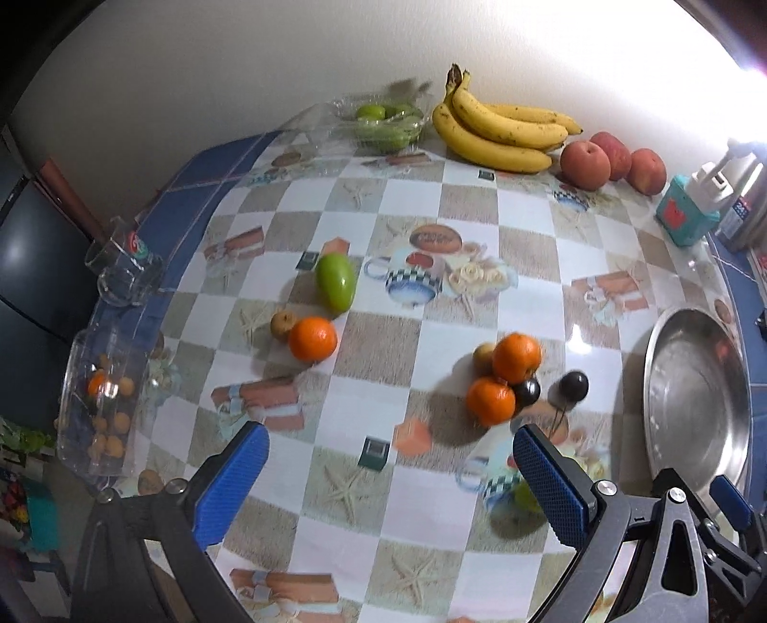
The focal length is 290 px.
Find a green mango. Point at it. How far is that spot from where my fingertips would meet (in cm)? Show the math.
Where the fingertips would meet: pixel (387, 413), depth ≈ 13.1 cm
Green mango: pixel (336, 281), depth ≈ 24.0 cm
Forward = object depth - fingertip depth = 24.0 - 13.1 = 10.9 cm
Right of the fingertips ≈ -4.3 cm
Down from the fingertips ≈ -8.2 cm
Total distance = sqrt(forward^2 + right^2 + down^2) = sqrt(10.9^2 + (-4.3)^2 + (-8.2)^2) = 14.3 cm
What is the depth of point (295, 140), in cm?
40.8
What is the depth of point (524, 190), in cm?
29.8
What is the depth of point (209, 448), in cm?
22.3
